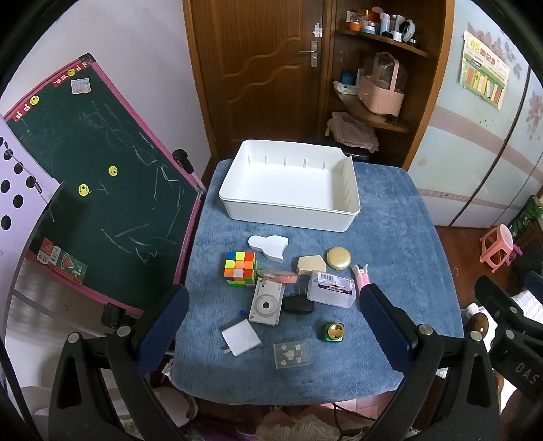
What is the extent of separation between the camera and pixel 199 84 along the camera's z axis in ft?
3.704

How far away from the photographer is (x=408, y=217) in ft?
1.650

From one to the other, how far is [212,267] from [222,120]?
4.370 ft

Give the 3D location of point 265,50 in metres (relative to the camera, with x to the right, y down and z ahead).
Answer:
(-0.043, -1.094, 0.951)

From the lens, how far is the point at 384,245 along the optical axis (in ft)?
1.507

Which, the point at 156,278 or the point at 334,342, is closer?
the point at 334,342

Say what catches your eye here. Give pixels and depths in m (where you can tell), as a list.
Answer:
- black adapter [298,304]: 0.370 m
- pink tape dispenser [278,275]: 0.392 m
- clear labelled box [333,288]
- clear flat case [292,354]
- white plastic bin [288,185]: 0.578 m
- round gold tin [338,258]: 0.429 m

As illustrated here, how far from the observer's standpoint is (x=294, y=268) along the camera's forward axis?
43.6cm

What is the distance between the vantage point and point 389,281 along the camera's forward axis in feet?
1.327

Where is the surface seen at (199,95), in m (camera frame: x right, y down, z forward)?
(-0.516, -0.926, 1.191)

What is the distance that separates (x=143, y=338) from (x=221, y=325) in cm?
34.2

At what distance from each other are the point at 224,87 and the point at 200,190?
3.011 feet

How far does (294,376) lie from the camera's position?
30.6 centimetres

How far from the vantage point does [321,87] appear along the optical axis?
3.708ft

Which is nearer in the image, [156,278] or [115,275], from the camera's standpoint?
[115,275]

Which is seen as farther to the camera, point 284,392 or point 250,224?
point 250,224

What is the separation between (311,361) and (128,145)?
0.685 metres

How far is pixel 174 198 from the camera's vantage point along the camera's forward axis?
0.624 metres
